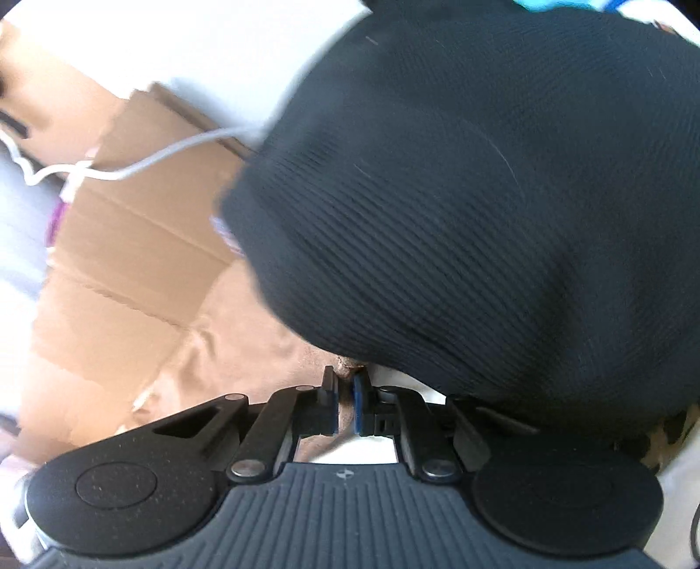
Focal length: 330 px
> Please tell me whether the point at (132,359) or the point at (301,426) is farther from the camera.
the point at (132,359)
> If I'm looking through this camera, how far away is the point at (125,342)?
30.6 cm
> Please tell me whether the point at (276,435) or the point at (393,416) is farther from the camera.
the point at (393,416)
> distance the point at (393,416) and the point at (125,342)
35.0 cm
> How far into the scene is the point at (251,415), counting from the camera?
8.3 cm
